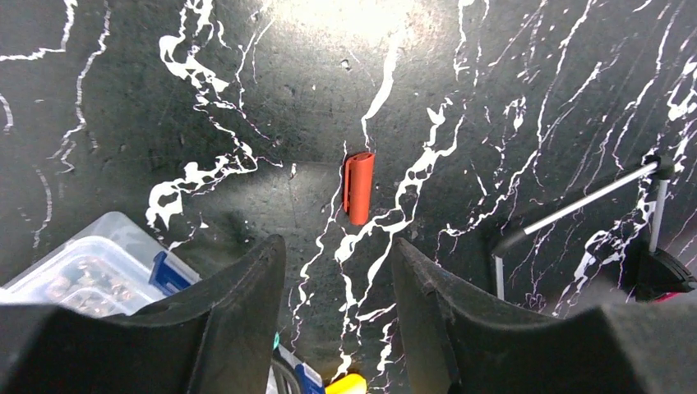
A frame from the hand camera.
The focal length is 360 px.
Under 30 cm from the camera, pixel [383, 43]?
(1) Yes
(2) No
(1)
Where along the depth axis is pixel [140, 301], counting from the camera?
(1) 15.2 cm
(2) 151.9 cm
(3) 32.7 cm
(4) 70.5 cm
(1)
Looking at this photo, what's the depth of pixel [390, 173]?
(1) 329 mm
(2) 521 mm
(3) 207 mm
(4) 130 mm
(3)
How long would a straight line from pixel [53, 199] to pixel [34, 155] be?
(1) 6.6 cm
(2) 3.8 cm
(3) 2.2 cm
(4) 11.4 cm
(3)
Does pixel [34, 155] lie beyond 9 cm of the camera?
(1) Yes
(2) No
(1)
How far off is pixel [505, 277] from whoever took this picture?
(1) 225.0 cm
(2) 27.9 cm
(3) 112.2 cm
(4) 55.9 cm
(2)
